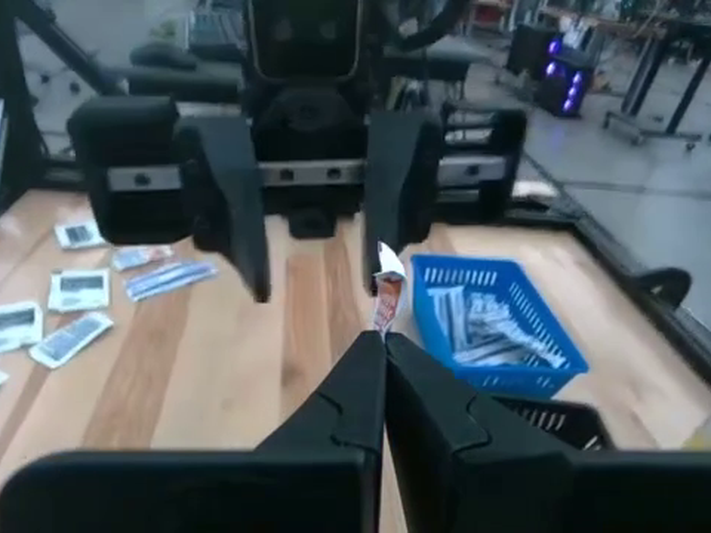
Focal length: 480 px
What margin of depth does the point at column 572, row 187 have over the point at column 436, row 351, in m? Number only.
2.84

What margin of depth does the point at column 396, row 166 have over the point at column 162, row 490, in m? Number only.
0.15

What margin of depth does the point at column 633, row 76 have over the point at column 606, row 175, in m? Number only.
1.19

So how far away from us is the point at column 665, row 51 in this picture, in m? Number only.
4.45

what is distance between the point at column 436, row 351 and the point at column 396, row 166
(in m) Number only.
0.25

